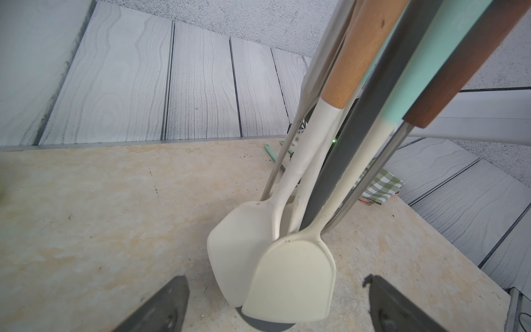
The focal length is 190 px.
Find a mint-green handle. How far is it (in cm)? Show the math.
Position in the image: (458, 14)
Edges: (419, 44), (443, 63)
Size in the image = sqrt((443 - 419)**2 + (63 - 44)**2) = 31 px
True size ~ 1.4 cm
Depth = focal length * true size / size in the image = 190 * 1.4 / 31 = 8.6 cm
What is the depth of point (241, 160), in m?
0.519
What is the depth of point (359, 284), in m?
0.362
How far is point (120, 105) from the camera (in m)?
0.400
